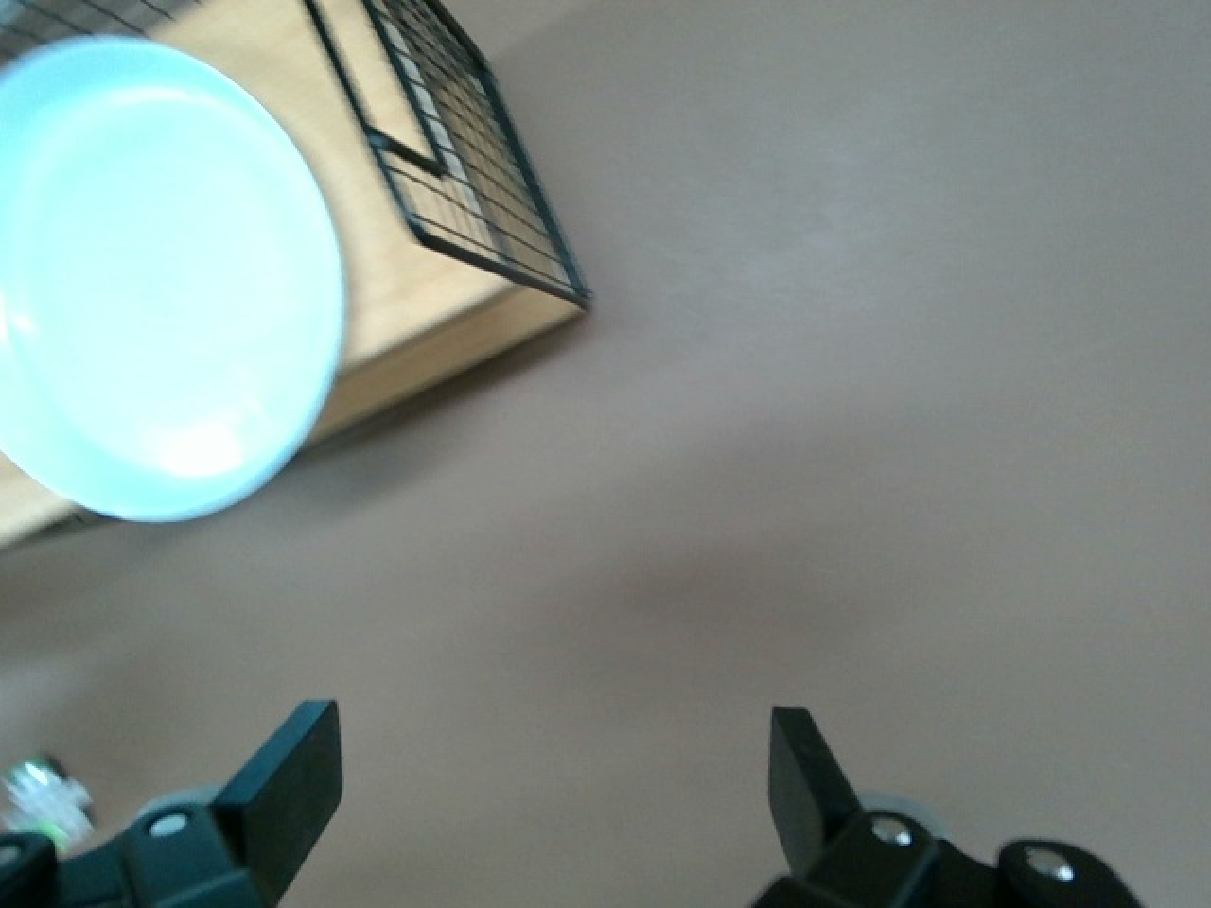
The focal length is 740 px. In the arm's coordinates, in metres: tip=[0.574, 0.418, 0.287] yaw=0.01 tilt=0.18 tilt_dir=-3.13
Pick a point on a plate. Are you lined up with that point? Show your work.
Plate: pixel (175, 279)
Spot straight below the gripper: (675, 498)
Offset right in the picture ≈ -0.189 m
Offset up in the picture ≈ 0.119 m
Picture right, in the arm's axes = (cos(yaw), sin(yaw)) = (cos(0.01), sin(0.01)) = (1.000, 0.010)
Picture up, in the arm's axes = (-sin(yaw), cos(yaw)) = (-0.010, 1.000)
Move = offset right · picture right + offset up · picture up = -0.189 · (1.000, 0.010) + 0.119 · (-0.010, 1.000) = (-0.190, 0.117) m
Goal = tip + move = (0.574, 0.418) + (-0.190, 0.117) = (0.384, 0.535) m
Distance to move = √((-0.190)² + 0.117²) = 0.223 m
Lined up (within 0.02 m)? 0.223 ≥ 0.02, so no
